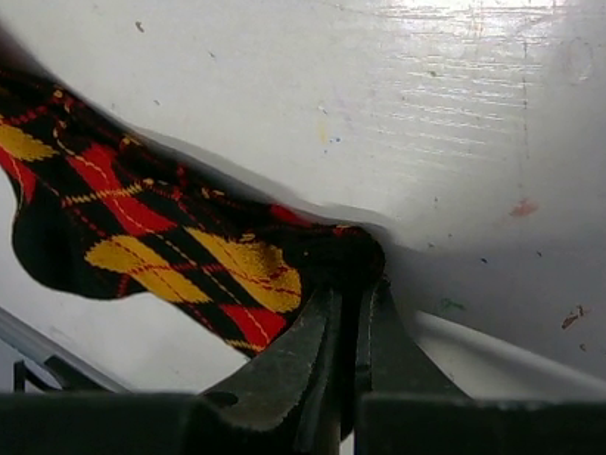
Does the spot at (139, 327) lie farther from the camera than the spot at (96, 34)?
Yes
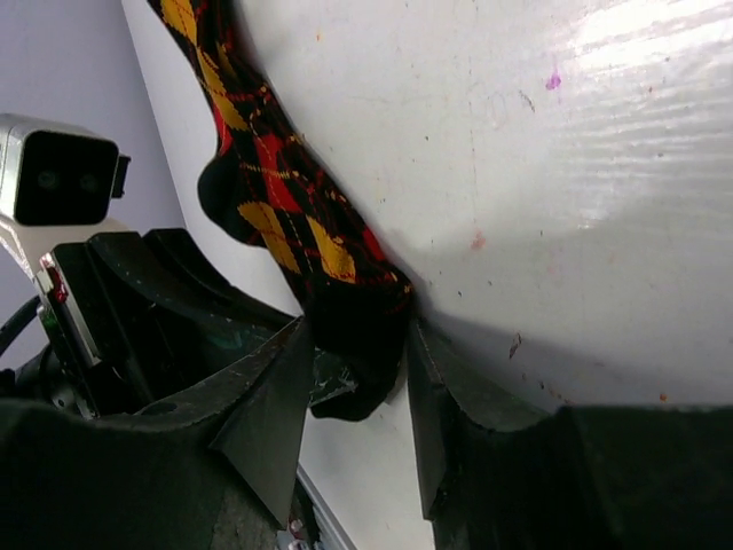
Does the spot at (173, 210) lie farther from the camera than the spot at (698, 148)?
Yes
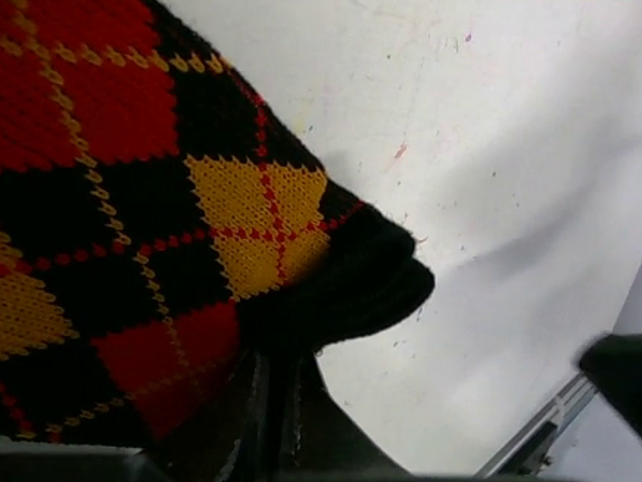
Does the spot at (2, 294) lie farther from the camera than the spot at (501, 214)?
No
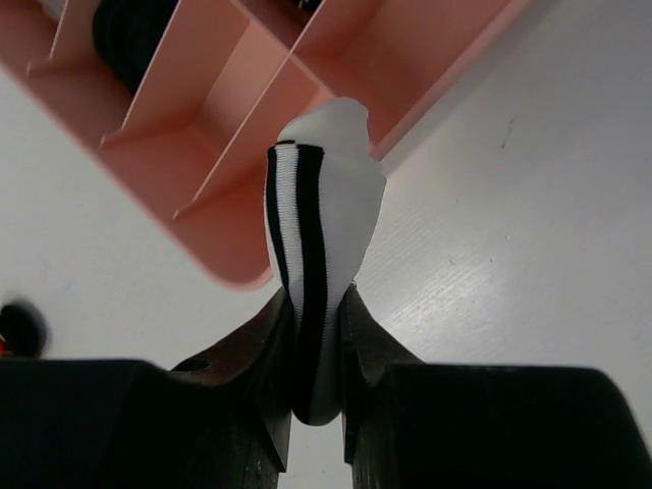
Does the spot at (589, 362) lie farther from the camera than the spot at (382, 124)?
Yes
